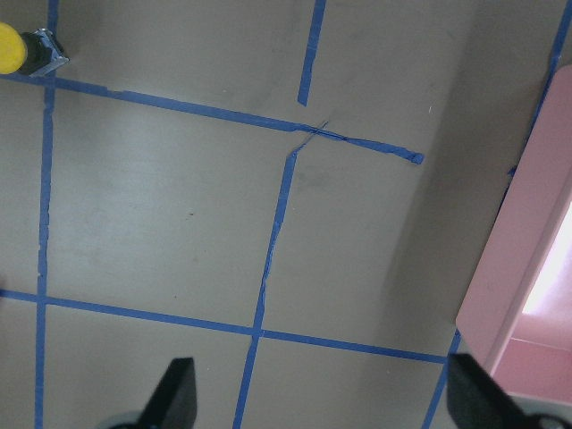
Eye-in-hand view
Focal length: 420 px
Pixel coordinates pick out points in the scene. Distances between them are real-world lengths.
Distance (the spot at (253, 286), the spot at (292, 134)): 172 mm
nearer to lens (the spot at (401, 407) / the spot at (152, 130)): The spot at (152, 130)
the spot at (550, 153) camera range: 384 mm
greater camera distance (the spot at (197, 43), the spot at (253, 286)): The spot at (253, 286)
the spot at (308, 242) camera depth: 451 mm
